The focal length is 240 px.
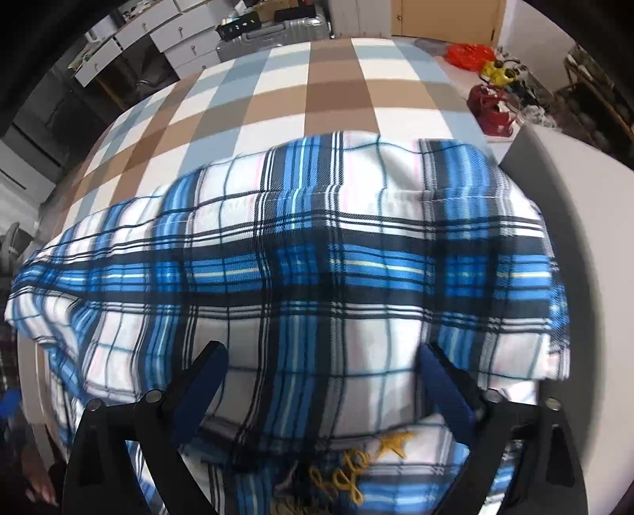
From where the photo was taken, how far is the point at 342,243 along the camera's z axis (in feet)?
0.37

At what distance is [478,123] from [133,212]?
98.7 centimetres

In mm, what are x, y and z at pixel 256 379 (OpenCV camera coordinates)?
(-36, 54, 114)

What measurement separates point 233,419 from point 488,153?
0.26 meters

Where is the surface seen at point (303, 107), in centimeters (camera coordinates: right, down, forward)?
(-2.2, -16.0, 19.4)

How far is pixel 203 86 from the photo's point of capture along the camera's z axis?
25.2cm

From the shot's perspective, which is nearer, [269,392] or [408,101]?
[269,392]

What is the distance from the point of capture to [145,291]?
0.439 ft

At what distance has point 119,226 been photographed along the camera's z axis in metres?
0.15

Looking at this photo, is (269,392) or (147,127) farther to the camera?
(147,127)

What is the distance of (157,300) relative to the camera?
0.435 feet

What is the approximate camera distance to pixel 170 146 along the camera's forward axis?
0.21 metres

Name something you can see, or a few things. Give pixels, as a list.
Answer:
- shirt [317,258]
- silver suitcase [273,27]

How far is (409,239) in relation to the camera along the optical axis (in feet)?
0.38

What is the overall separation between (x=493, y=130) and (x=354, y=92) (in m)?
0.79

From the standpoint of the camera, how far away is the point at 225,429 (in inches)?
4.19

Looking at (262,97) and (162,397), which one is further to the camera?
(262,97)

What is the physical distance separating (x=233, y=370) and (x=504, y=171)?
22.4cm
